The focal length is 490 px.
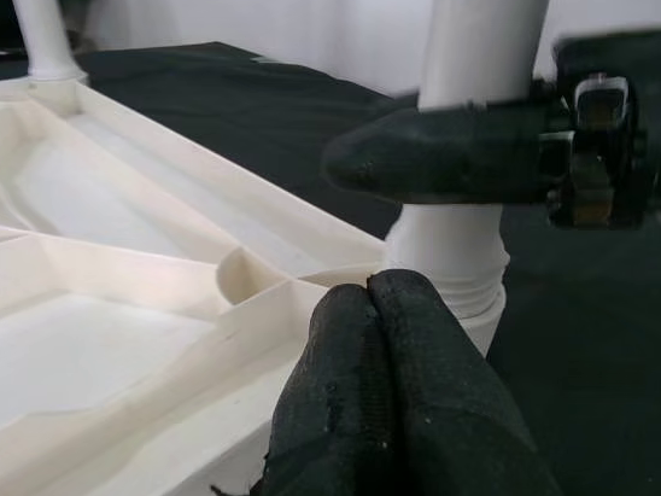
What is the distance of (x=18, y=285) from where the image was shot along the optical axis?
0.236 meters

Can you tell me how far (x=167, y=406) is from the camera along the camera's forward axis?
0.166 m

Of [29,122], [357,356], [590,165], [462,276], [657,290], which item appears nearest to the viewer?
[357,356]

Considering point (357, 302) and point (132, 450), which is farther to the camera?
point (132, 450)

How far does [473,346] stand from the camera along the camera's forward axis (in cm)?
7.1

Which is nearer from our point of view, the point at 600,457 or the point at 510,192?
the point at 510,192

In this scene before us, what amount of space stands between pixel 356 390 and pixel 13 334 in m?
0.221

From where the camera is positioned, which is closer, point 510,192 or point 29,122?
point 510,192

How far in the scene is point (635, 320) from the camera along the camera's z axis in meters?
0.272

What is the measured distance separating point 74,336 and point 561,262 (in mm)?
289

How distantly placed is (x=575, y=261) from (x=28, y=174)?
0.392 m

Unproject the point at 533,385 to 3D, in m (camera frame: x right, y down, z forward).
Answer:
(0.095, 0.065, 0.227)

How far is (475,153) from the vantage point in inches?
5.56

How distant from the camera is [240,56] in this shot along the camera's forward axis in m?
0.888

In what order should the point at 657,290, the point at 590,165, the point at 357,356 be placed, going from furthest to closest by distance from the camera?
the point at 657,290 → the point at 590,165 → the point at 357,356

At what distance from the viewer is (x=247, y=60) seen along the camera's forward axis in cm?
86.9

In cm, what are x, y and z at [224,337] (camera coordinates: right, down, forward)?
(-3.8, 3.2, 17.8)

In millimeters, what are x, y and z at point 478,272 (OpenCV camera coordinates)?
(59, 10, 194)

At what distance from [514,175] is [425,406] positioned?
3.95 inches

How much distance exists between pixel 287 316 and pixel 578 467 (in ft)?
0.431

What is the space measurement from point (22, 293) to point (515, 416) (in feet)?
0.810

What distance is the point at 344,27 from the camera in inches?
28.68

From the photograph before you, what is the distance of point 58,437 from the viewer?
14.1cm
